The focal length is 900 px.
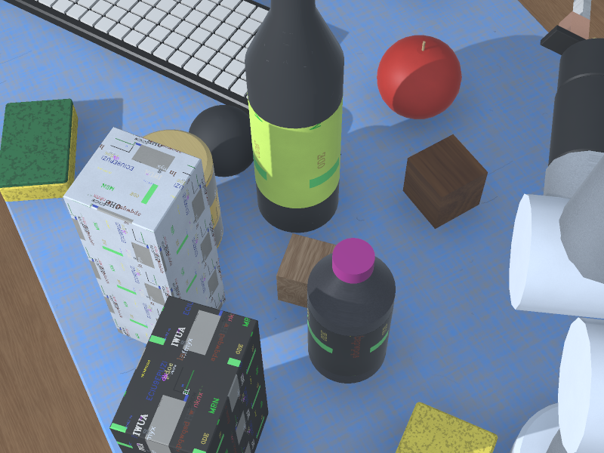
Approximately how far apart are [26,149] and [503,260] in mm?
450

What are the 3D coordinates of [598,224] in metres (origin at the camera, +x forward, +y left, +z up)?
(0.555, -0.183, 0.001)

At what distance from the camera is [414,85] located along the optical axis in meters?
0.834

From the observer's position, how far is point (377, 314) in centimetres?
65.4

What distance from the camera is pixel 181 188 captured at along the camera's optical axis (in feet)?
1.966

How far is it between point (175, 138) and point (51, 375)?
2.859 ft

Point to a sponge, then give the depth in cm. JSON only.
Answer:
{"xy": [38, 149], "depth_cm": 83.8}

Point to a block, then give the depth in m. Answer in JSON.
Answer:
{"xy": [444, 180], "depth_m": 0.788}

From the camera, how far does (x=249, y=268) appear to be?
0.801 meters

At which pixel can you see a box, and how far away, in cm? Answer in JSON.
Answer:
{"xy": [146, 229], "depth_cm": 58.3}

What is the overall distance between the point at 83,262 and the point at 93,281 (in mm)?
23

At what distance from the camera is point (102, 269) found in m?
0.670

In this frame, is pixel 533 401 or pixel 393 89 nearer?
pixel 533 401

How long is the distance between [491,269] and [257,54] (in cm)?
29.2

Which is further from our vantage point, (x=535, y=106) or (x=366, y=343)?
(x=535, y=106)

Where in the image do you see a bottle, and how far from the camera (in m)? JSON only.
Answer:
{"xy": [349, 312], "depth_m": 0.648}

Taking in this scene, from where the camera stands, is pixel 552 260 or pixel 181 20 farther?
pixel 181 20

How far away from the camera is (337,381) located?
0.740m

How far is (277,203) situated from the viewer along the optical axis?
2.584 feet

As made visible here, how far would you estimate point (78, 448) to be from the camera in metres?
1.422

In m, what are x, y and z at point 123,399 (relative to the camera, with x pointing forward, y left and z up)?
(0.558, 0.111, -0.107)
